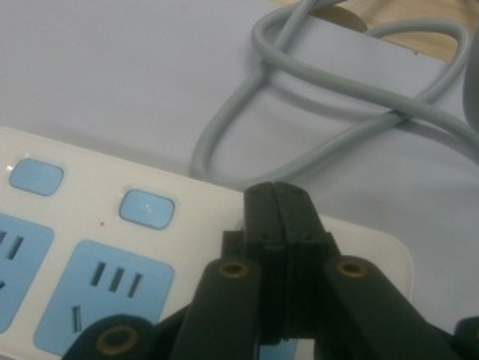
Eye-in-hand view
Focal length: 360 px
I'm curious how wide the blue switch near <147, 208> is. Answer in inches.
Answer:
0.4
